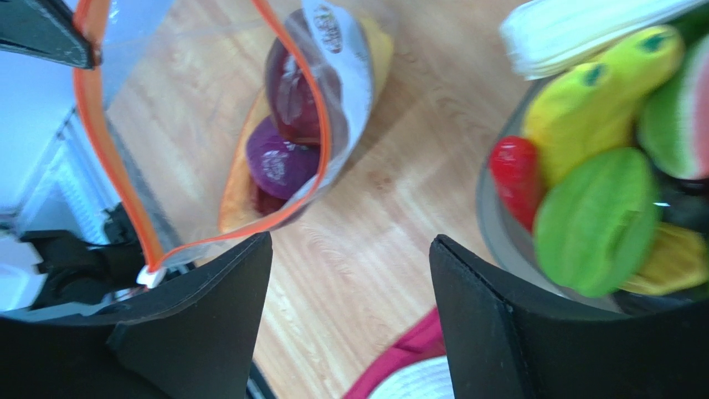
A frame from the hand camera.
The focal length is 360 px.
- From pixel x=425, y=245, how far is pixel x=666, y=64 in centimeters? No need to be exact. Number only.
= 23
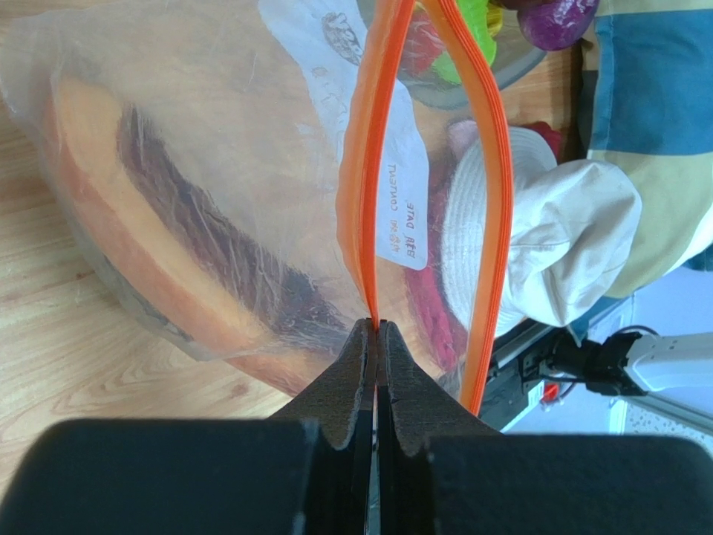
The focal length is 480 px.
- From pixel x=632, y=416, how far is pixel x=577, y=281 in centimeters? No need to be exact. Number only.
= 73
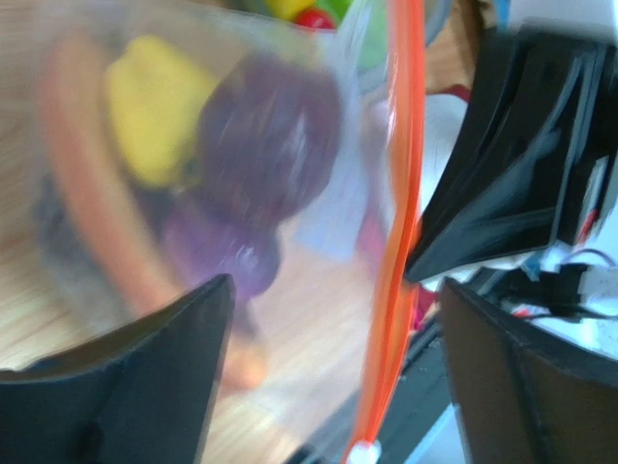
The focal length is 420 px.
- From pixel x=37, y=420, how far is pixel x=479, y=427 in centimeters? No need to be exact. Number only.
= 10
